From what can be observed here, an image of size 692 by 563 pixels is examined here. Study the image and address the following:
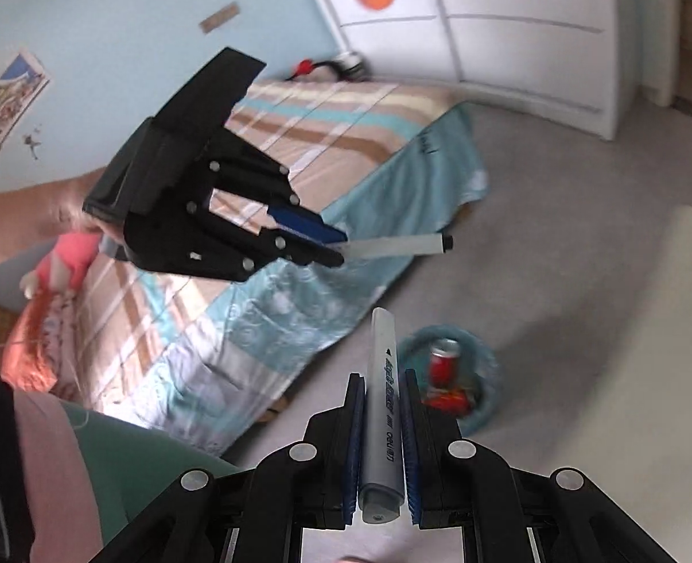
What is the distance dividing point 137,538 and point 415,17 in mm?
1982

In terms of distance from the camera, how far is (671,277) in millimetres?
716

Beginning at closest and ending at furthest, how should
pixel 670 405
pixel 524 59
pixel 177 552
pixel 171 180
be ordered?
pixel 177 552 → pixel 171 180 → pixel 670 405 → pixel 524 59

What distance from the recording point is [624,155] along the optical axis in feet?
3.309

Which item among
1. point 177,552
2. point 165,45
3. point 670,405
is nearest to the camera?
point 177,552

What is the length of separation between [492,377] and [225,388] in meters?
0.638

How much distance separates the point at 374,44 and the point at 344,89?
0.994 m

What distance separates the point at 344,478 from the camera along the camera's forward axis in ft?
0.238

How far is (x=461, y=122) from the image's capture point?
904mm

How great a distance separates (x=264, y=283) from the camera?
30.76 inches

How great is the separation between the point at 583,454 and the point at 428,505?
856 mm

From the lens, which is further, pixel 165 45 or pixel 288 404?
pixel 165 45

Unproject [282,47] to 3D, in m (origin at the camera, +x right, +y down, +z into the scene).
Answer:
(-0.446, -1.493, 1.872)

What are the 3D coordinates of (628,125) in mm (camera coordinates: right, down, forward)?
(1226, -733, 1077)

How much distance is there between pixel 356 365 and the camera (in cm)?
103.8

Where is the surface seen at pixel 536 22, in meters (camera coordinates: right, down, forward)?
(0.717, -1.059, 0.965)

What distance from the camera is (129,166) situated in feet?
0.421

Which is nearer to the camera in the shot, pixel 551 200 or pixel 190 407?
pixel 190 407

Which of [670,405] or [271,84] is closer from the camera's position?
[670,405]

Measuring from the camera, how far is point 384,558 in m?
0.684

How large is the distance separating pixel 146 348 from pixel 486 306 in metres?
0.970

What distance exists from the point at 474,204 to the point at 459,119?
358 millimetres

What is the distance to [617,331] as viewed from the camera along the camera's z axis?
28.82 inches
